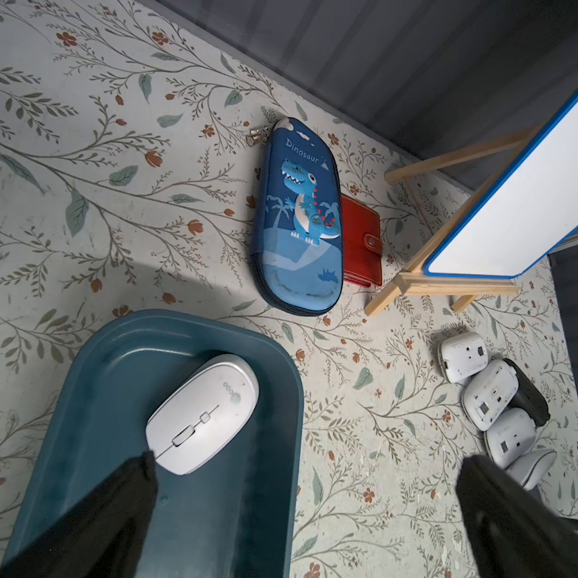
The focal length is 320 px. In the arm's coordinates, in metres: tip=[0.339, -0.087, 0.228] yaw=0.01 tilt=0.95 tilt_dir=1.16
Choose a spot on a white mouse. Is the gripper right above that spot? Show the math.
White mouse: at (202, 414)
Where the gripper would land: (181, 443)
Offset right in the image ≈ 0.012 m
Offset up in the image ≈ 0.019 m
Image right, in the arm's axes = (cos(yaw), sin(yaw)) = (cos(0.01), sin(0.01)) = (1.000, 0.010)
Image up, in the arm's axes = (-sin(yaw), cos(yaw)) = (-0.010, 1.000)
Move = offset right * image right + offset up * image up = 0.012 * (1.000, 0.010) + 0.019 * (-0.010, 1.000) = (0.012, 0.019) m
Target = tip + move = (0.339, -0.087) + (0.012, 0.019) = (0.351, -0.068) m
Length of the move = sqrt(0.012^2 + 0.019^2) = 0.022 m
Lined up (within 0.02 m)? 0.022 >= 0.02, so no
